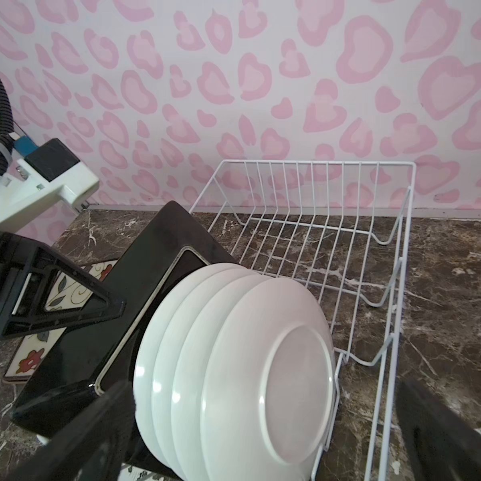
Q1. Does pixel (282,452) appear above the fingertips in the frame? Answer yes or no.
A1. no

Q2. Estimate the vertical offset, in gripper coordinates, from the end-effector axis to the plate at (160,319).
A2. down 3.1 inches

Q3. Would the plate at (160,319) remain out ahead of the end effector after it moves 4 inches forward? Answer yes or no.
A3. yes

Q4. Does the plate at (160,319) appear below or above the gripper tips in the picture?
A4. above

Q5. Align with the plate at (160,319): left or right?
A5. left

